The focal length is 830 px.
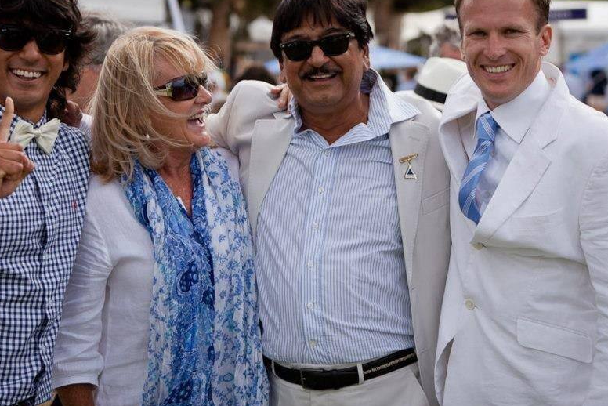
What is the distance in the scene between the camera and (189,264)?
304 centimetres

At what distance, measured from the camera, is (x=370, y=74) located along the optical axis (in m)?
3.51

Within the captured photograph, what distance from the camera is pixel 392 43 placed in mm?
30190

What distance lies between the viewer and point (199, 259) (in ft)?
10.1

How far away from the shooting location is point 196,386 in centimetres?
309

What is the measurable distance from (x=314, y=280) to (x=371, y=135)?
0.62 m

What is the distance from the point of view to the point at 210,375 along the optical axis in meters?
3.13

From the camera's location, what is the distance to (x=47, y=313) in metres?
2.80

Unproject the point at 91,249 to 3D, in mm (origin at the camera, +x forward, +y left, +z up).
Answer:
(2977, 768, -168)

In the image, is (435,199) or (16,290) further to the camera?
(435,199)

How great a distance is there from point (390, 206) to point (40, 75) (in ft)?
4.53

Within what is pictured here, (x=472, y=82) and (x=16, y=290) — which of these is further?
(x=472, y=82)

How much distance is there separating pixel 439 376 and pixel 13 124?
69.6 inches

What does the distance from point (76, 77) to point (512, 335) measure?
186 cm

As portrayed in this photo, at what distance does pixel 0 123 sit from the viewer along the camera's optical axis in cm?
260

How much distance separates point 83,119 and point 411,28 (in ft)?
94.9

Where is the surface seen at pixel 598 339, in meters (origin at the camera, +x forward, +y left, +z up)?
(2.73, -0.96, -0.44)

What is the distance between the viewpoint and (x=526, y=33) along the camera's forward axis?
2.91 metres

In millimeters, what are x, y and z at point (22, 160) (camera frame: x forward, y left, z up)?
(2495, 856, 130)

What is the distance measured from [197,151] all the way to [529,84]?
130cm

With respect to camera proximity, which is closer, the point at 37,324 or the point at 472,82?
the point at 37,324
